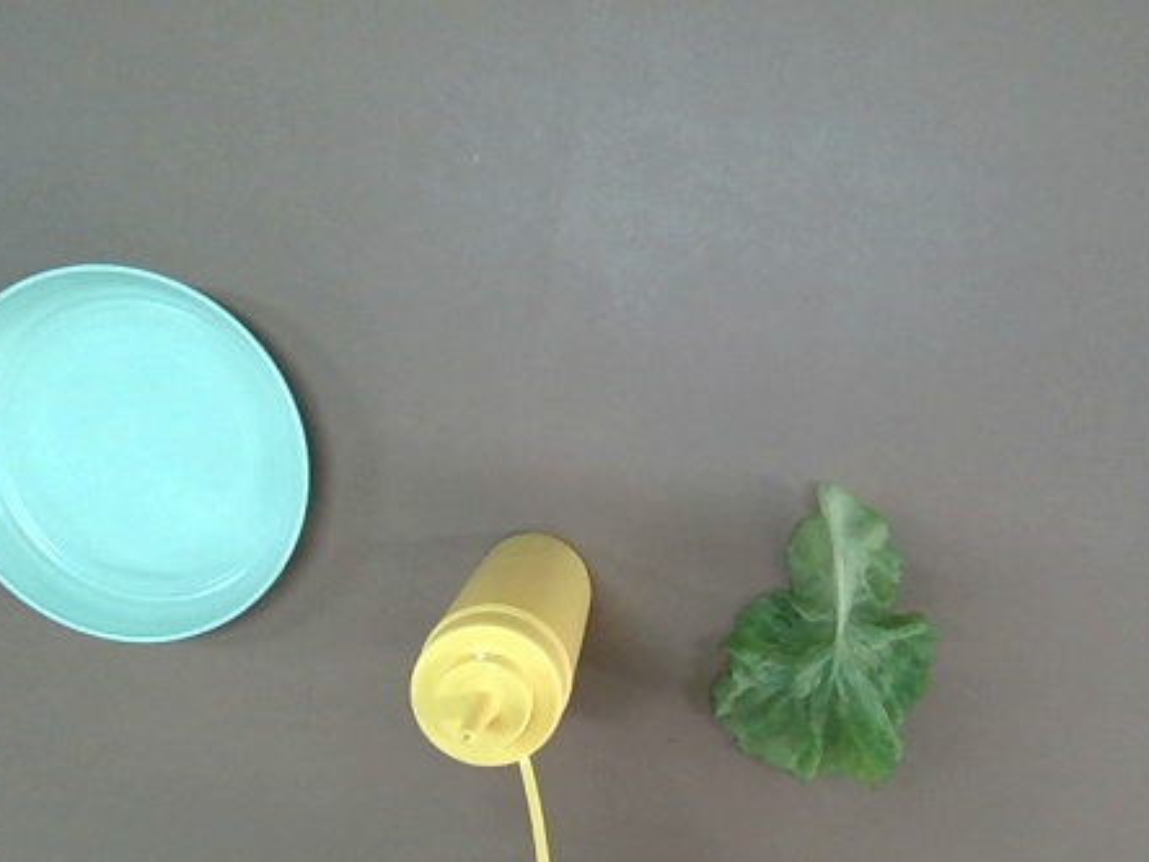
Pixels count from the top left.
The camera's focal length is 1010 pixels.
- What does the green lettuce leaf measure across?
- 111 mm.
- Which one is closer up, the mint-green plate or the yellow squeeze bottle?
- The yellow squeeze bottle.
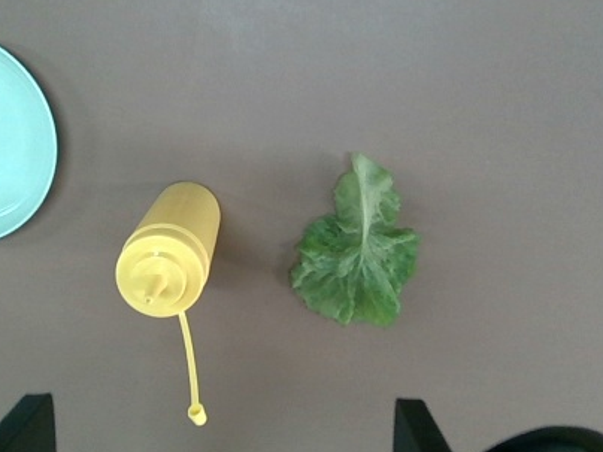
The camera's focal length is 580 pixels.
- What does the lettuce measure across?
- 111 mm.
